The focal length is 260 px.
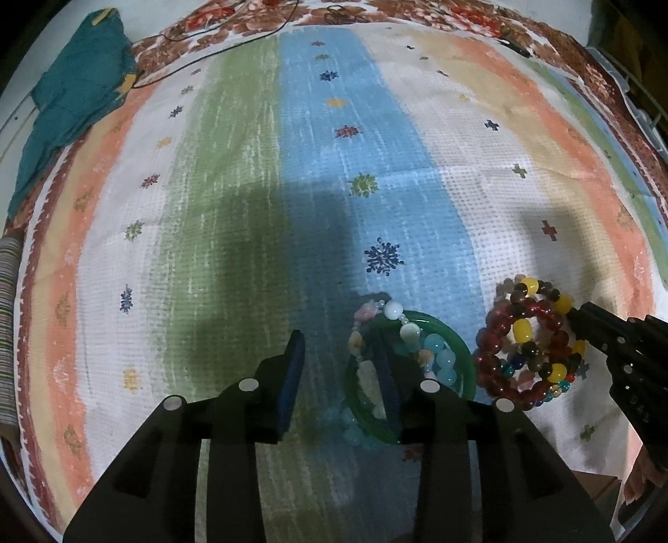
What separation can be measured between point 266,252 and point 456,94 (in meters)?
0.265

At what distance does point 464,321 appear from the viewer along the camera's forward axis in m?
0.139

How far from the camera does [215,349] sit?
0.136m

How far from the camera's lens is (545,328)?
0.131 m

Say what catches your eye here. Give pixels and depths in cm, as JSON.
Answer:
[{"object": "striped cloth", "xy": [479, 176], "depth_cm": 17.0}]

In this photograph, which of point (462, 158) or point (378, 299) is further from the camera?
point (462, 158)

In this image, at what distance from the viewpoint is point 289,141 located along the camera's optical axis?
0.190 metres

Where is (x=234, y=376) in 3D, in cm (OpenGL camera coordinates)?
(-6.0, -5.8, -13.1)

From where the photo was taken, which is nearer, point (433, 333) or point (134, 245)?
point (433, 333)

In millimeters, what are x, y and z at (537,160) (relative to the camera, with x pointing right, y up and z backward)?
(197, 114, -178)

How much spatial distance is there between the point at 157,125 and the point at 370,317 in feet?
1.068

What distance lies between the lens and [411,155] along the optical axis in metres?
0.179

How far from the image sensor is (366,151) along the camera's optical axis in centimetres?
18.2

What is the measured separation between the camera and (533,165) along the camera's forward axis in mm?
175

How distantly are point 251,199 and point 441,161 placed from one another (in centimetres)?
14.8

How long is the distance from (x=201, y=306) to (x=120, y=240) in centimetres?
11.5

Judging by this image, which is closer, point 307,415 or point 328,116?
point 307,415

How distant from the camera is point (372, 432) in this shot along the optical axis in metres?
0.112
